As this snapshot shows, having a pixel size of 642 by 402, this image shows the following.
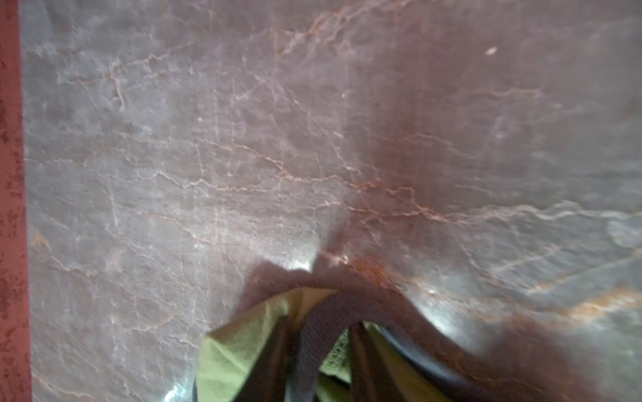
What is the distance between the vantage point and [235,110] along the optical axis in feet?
0.336

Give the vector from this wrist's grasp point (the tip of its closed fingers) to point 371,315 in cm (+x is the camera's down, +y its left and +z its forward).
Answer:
(-0.5, -2.4, 0.2)

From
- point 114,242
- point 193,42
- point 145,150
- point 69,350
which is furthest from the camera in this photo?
point 69,350

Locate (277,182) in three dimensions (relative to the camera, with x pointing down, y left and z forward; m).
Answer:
(-0.007, 0.019, 0.104)

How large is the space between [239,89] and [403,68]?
6.8 centimetres

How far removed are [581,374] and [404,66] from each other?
0.125 metres

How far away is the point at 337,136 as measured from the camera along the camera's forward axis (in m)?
0.092

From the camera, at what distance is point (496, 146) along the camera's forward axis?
7.8 centimetres

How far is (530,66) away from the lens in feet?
0.233

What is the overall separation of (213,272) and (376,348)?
0.093m

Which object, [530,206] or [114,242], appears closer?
[530,206]

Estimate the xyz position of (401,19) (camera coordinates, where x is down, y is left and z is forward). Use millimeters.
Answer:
(-58, -29, 78)

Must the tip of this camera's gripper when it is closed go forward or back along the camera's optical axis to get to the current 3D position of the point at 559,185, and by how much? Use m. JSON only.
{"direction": "back", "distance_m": 0.019}

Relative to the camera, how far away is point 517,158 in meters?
0.077

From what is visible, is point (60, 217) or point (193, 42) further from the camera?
point (60, 217)

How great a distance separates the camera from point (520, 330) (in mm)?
87

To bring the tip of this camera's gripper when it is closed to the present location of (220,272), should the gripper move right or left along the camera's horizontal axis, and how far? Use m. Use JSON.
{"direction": "left", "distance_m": 0.053}

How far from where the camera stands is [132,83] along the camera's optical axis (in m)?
0.115

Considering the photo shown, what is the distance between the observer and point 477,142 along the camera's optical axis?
0.079m

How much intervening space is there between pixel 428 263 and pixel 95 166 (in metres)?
0.189

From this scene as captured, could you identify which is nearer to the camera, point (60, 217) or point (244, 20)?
point (244, 20)

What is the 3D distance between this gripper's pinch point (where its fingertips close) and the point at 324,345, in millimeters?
14

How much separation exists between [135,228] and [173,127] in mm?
66

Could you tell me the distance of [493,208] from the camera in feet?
0.267

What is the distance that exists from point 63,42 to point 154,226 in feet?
0.344

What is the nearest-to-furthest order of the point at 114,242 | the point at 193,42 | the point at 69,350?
1. the point at 193,42
2. the point at 114,242
3. the point at 69,350

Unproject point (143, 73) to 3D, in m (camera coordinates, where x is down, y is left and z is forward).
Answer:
(-0.059, 0.088, 0.112)
